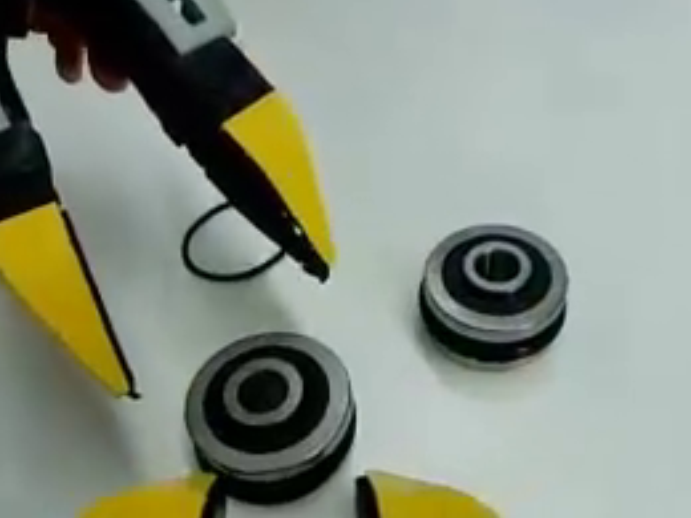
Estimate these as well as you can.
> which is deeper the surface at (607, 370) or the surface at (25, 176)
The surface at (607, 370).
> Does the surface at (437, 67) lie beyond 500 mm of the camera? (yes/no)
No.
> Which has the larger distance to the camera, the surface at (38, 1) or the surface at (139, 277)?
The surface at (139, 277).
